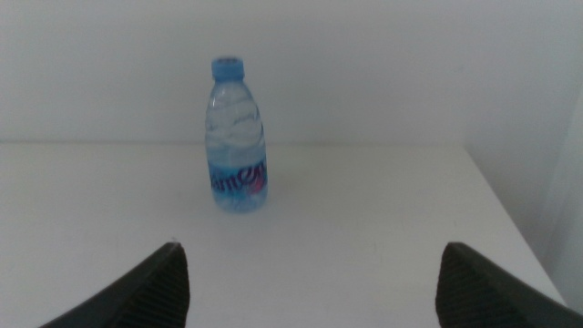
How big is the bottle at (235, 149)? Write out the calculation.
True size ≈ 17.0 cm
Opposite edges: (227, 58), (241, 212)
Size in pixels = √((241 - 227)² + (212 - 58)²) = 155 px
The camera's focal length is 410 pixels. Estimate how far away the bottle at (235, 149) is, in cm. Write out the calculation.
Depth = focal length · true size / size in pixels = 410 · 17.0 / 155 = 45.0 cm
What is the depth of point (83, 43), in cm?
58.2
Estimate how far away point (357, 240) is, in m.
0.428
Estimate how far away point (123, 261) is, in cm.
40.2
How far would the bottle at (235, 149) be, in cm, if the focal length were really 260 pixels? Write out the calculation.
Depth = focal length · true size / size in pixels = 260 · 17.0 / 155 = 28.5 cm
